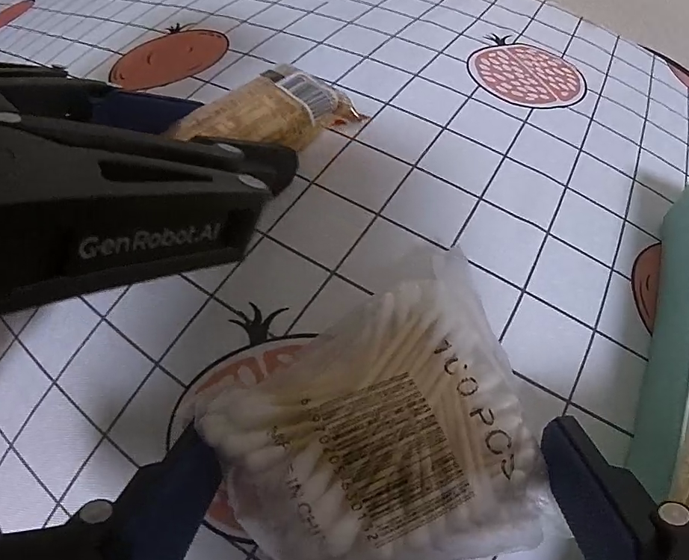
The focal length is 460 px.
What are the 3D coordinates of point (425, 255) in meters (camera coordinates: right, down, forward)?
(0.028, -0.008, 0.156)

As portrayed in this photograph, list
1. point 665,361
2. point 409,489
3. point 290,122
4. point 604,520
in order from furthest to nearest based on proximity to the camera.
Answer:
point 290,122 → point 665,361 → point 409,489 → point 604,520

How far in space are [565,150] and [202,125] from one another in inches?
6.03

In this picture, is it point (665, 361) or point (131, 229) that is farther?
point (665, 361)

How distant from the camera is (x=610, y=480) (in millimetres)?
74

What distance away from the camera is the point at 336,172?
0.17 meters

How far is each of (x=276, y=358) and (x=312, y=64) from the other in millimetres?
153

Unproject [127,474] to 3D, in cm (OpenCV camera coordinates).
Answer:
(-6.6, 5.7, 11.8)

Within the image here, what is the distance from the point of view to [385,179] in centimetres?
17.3

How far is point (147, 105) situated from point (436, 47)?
6.11 inches

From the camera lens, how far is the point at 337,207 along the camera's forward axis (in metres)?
0.17

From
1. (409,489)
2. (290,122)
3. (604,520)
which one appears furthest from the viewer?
(290,122)

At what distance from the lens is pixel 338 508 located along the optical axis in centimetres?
8.8

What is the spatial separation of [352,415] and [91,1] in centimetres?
38.8

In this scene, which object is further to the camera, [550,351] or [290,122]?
[290,122]

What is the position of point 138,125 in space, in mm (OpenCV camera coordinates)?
(-77, -57, 151)

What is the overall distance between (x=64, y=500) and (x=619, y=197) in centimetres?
23.9

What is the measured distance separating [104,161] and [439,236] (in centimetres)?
11.6

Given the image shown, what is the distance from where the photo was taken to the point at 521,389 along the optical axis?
0.13 meters

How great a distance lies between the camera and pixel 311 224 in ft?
0.53

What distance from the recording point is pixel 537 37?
0.778ft

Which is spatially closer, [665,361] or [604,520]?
[604,520]

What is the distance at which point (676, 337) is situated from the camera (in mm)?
115
